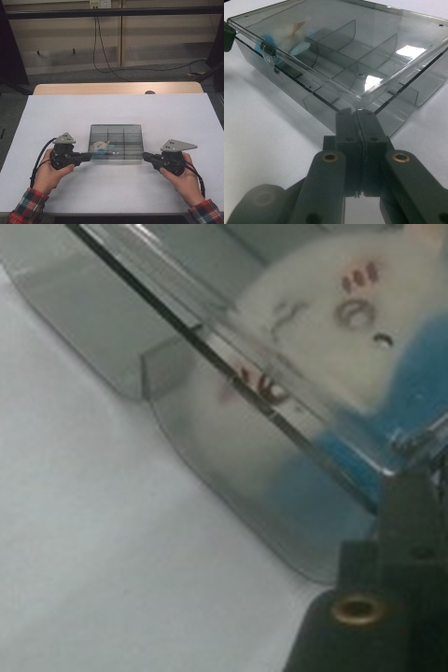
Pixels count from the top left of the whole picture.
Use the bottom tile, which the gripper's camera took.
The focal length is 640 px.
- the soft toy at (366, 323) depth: 0.125 meters.
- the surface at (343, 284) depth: 0.129 meters.
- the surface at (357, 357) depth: 0.123 meters.
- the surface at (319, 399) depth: 0.119 meters.
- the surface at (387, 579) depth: 0.075 meters.
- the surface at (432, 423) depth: 0.098 meters.
